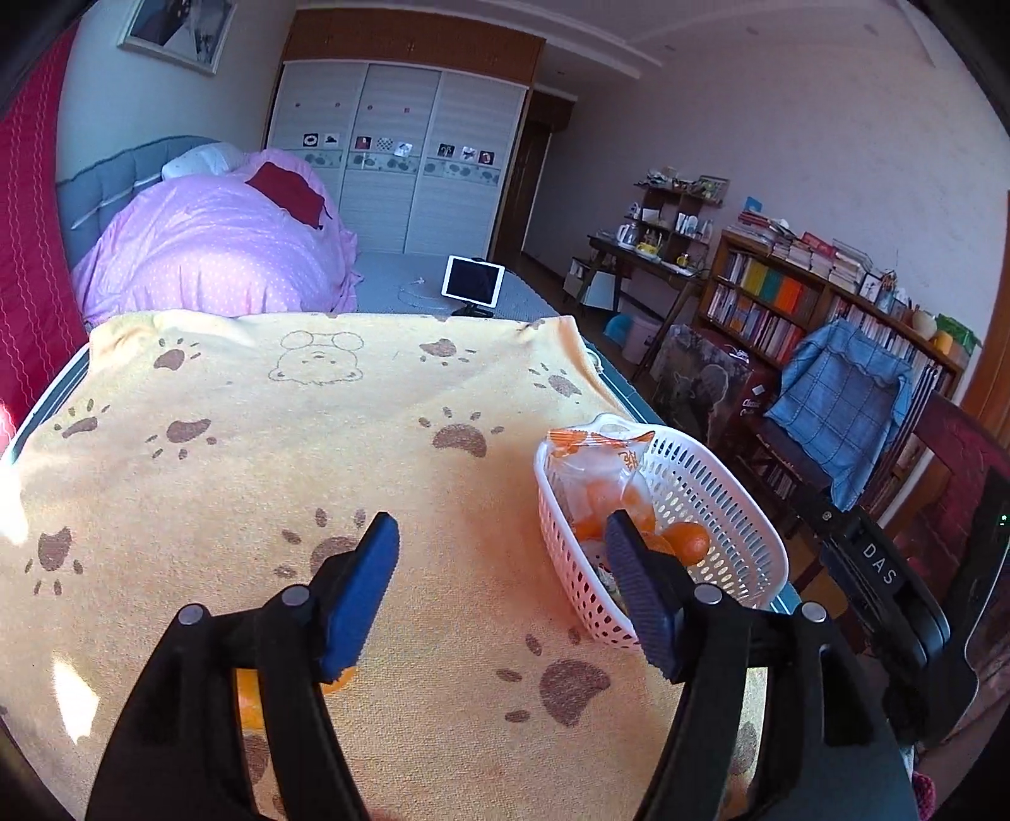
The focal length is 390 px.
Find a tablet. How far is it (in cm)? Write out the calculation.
Position in the image: (473, 281)
Edge pixels: (467, 302), (477, 259)
Apparent size = sqrt((477 - 467)^2 + (302 - 259)^2) = 44 px
Actual size: about 17.4 cm
Depth = focal length * actual size / apparent size = 390 * 17.4 / 44 = 154.2 cm
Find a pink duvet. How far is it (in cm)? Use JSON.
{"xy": [208, 252], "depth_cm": 70.4}
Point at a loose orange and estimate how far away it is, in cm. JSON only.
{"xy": [688, 540], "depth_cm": 24.9}
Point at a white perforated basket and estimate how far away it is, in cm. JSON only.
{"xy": [745, 505], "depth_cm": 24.6}
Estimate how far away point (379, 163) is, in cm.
288.4
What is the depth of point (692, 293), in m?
2.129
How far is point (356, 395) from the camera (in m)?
0.346
